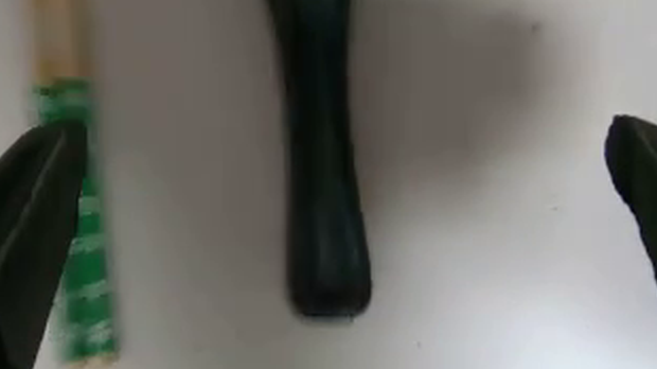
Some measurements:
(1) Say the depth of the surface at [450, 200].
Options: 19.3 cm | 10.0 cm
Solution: 19.3 cm
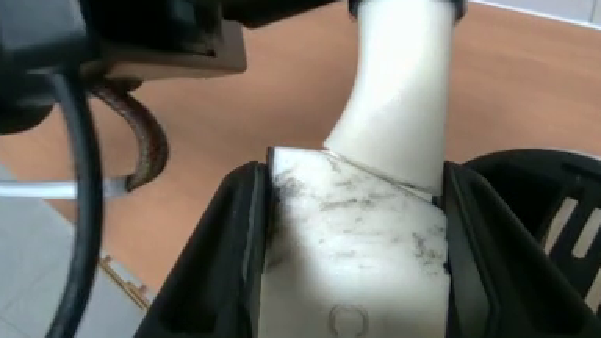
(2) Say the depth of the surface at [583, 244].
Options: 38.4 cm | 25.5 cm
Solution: 25.5 cm
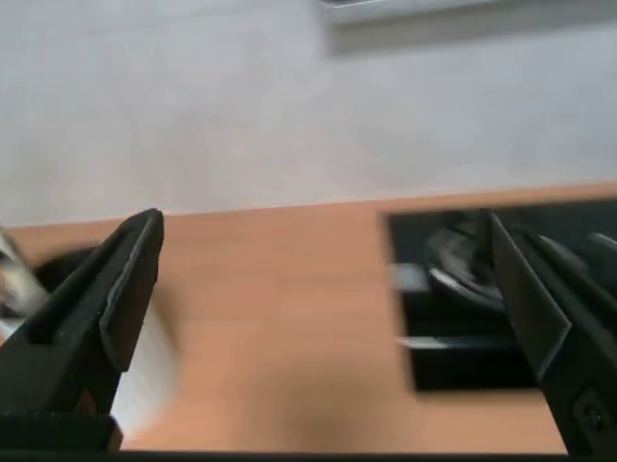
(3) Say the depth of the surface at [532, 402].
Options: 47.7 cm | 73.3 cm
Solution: 47.7 cm
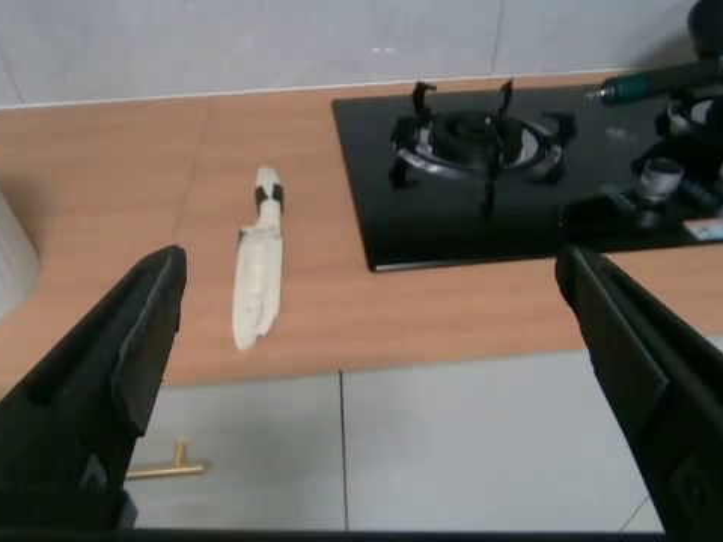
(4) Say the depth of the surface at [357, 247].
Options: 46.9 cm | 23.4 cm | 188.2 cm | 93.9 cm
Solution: 46.9 cm
